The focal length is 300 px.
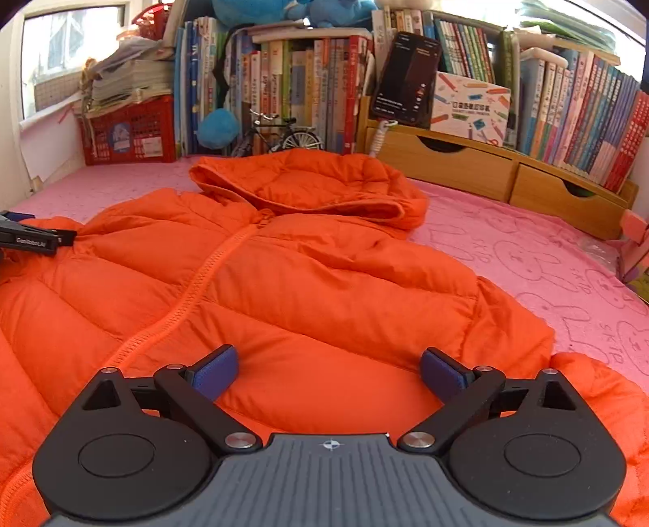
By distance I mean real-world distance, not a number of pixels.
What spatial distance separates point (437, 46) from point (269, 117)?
1.048 feet

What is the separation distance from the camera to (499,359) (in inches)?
5.24

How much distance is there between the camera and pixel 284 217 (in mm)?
247

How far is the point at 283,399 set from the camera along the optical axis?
126 mm

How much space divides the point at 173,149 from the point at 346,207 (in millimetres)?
462

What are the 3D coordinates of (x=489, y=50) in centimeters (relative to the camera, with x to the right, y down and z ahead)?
(26.8, -38.6, 35.3)

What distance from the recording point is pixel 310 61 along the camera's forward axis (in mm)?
425

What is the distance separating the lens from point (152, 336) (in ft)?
0.472

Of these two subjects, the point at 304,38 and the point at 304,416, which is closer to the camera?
the point at 304,416

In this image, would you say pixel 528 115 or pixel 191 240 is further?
pixel 528 115

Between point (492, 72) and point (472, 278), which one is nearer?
point (472, 278)

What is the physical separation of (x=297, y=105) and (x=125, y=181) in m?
0.346

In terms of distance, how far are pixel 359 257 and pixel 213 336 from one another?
9.7 cm

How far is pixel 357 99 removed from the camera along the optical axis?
415mm

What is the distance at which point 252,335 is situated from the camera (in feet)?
0.487

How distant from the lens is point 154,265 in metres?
0.184

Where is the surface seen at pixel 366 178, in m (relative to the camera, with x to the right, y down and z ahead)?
(0.043, -0.121, 0.357)

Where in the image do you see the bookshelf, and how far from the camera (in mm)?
(316, 81), 440 mm
